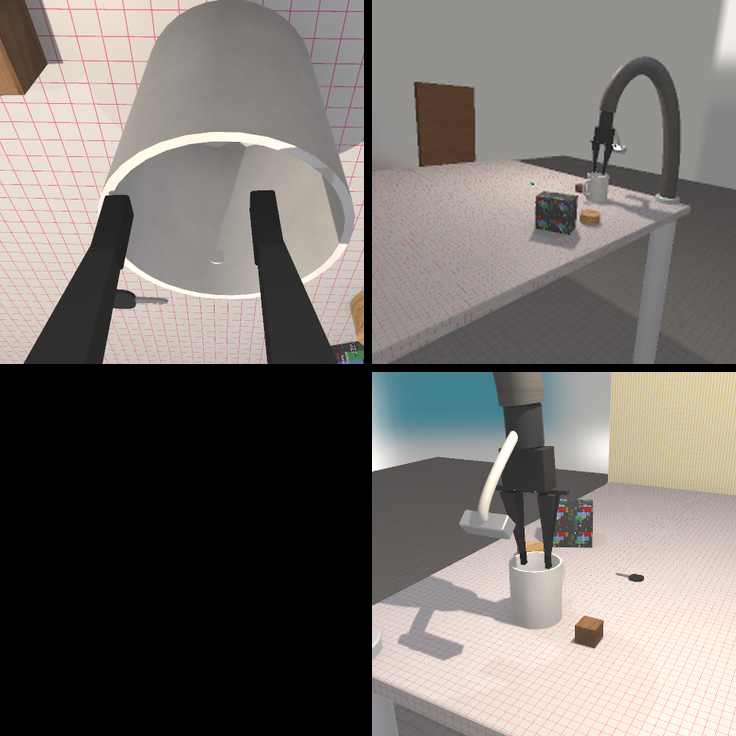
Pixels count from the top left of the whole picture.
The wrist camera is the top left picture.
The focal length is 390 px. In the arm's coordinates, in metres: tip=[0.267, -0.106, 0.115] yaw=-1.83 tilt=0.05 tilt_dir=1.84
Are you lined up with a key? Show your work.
Key: pixel (131, 300)
Going straight down, the gripper lands at: (207, 60)
Gap right in the picture ≈ -0.077 m
Gap up in the picture ≈ -0.223 m
Picture right, in the arm's axes = (cos(yaw), sin(yaw)) = (cos(-1.83), sin(-1.83)) = (-0.256, -0.967)
Picture up, in the arm's axes = (-sin(yaw), cos(yaw)) = (0.967, -0.256)
Move = gap right × picture right + gap up × picture up = -0.077 × (-0.256, -0.967) + (-0.223) × (0.967, -0.256) = (-0.196, 0.132) m
Goal = tip + move = (0.267, -0.106) + (-0.196, 0.132) = (0.071, 0.026) m
Distance to move = √((-0.196)² + 0.132²) = 0.236 m
Lined up (within 0.02 m)? 0.236 ≥ 0.02, so no
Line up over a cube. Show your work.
Cube: pixel (6, 48)
Going straight down, the gripper lands at: (207, 60)
Gap right in the picture ≈ -0.079 m
Gap up in the picture ≈ 0.017 m
Picture right, in the arm's axes = (cos(yaw), sin(yaw)) = (cos(-1.83), sin(-1.83)) = (-0.256, -0.967)
Picture up, in the arm's axes = (-sin(yaw), cos(yaw)) = (0.967, -0.256)
Move = gap right × picture right + gap up × picture up = -0.079 × (-0.256, -0.967) + 0.017 × (0.967, -0.256) = (0.037, 0.072) m
Goal = tip + move = (0.267, -0.106) + (0.037, 0.072) = (0.304, -0.034) m
Distance to move = √(0.037² + 0.072²) = 0.081 m
Lined up before the move (within 0.02 m)? 0.081 ≥ 0.02, so no
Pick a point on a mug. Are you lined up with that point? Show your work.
Mug: pixel (210, 184)
Going straight down, the gripper lands at: (207, 60)
Gap right in the picture ≈ 0.001 m
Gap up in the picture ≈ -0.053 m
Picture right, in the arm's axes = (cos(yaw), sin(yaw)) = (cos(-1.83), sin(-1.83)) = (-0.256, -0.967)
Picture up, in the arm's axes = (-sin(yaw), cos(yaw)) = (0.967, -0.256)
Move = gap right × picture right + gap up × picture up = 0.001 × (-0.256, -0.967) + (-0.053) × (0.967, -0.256) = (-0.052, 0.013) m
Goal = tip + move = (0.267, -0.106) + (-0.052, 0.013) = (0.215, -0.093) m
Distance to move = √((-0.052)² + 0.013²) = 0.054 m
Lined up (within 0.02 m)? 0.054 ≥ 0.02, so no
